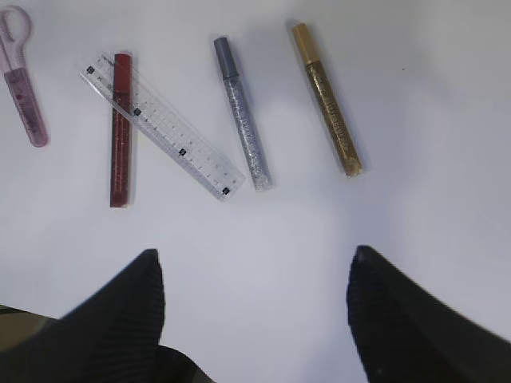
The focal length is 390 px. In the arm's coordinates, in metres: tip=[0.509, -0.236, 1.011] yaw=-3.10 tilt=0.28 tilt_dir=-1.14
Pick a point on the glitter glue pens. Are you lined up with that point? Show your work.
Glitter glue pens: pixel (242, 112)
Where the gripper would land: (275, 164)
Error right in the picture ≈ -0.027 m
Error up in the picture ≈ 0.044 m
Picture right, in the arm's axes = (cos(yaw), sin(yaw)) = (cos(-3.10), sin(-3.10)) = (-0.999, -0.042)
Picture up, in the arm's axes = (-sin(yaw), cos(yaw)) = (0.042, -0.999)
Move = error right * picture right + error up * picture up = -0.027 * (-0.999, -0.042) + 0.044 * (0.042, -0.999) = (0.029, -0.043) m
New position = tip + move = (0.509, -0.236) + (0.029, -0.043) = (0.538, -0.279) m
Length of the move = sqrt(0.029^2 + (-0.043)^2) = 0.052 m
Lined up (within 0.02 m)? 0.052 >= 0.02, so no
